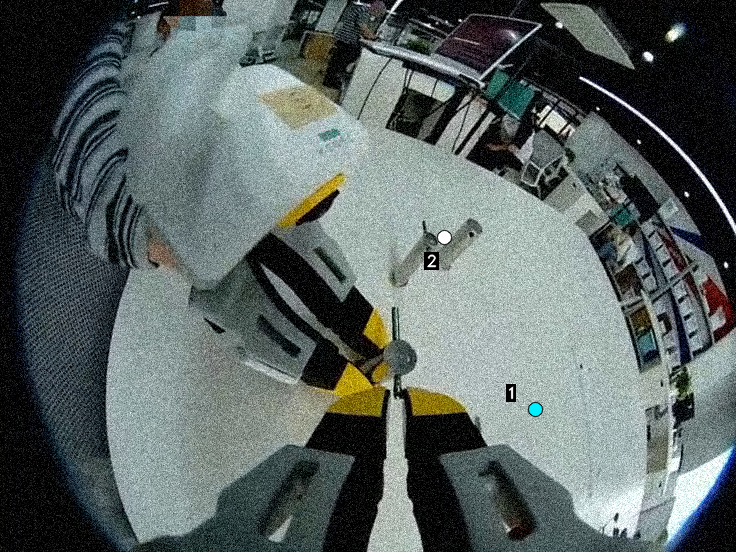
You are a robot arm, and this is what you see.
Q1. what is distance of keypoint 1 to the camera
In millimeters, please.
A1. 212 millimetres.

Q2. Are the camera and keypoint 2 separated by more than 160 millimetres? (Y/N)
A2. Y.

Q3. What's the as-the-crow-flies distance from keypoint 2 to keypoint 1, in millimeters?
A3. 241 millimetres.

